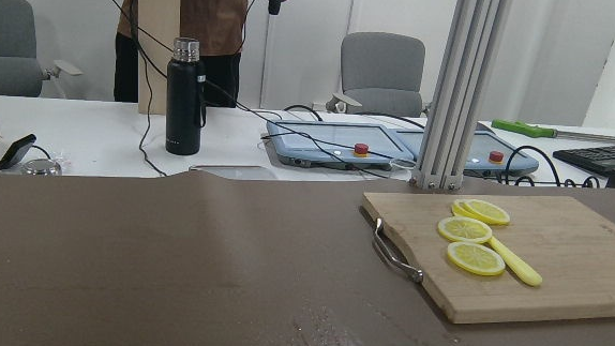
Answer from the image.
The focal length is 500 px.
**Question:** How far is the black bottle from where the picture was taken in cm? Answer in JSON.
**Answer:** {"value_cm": 95}

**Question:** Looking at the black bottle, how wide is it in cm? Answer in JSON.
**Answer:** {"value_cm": 7}

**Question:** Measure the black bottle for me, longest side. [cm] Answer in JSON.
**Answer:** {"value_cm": 23}

